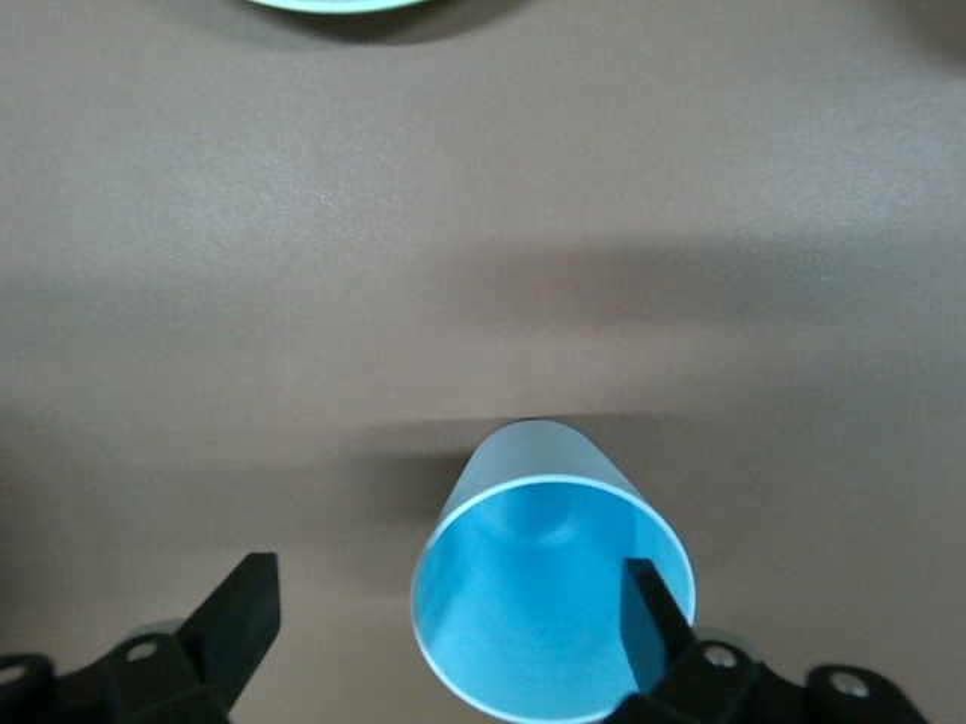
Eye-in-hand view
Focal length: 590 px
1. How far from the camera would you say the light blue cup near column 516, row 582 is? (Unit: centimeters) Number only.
22.1
